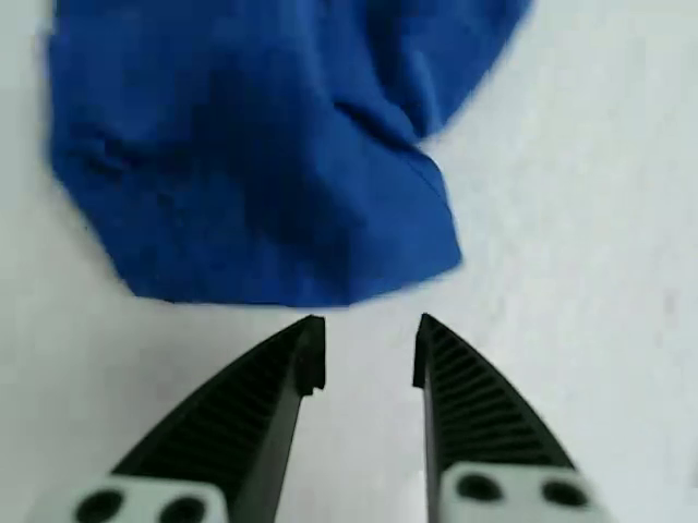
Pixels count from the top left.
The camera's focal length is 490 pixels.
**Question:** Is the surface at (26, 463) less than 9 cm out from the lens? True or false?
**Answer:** false

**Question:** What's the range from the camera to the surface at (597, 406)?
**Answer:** ~18.4 cm

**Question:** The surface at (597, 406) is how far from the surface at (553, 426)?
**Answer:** ~1.7 cm

